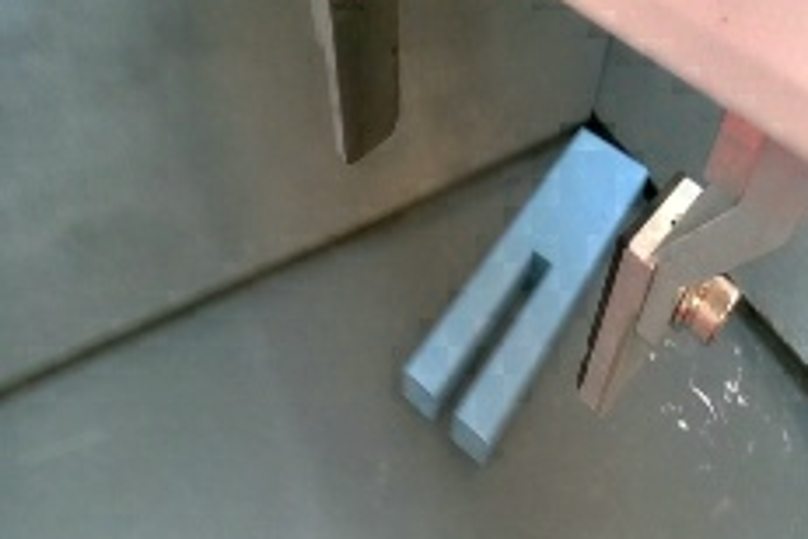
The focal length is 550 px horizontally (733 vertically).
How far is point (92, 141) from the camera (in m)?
0.21
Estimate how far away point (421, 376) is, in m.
0.22
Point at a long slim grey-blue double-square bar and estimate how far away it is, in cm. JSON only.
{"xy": [557, 243], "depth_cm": 25.1}
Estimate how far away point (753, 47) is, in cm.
6.1
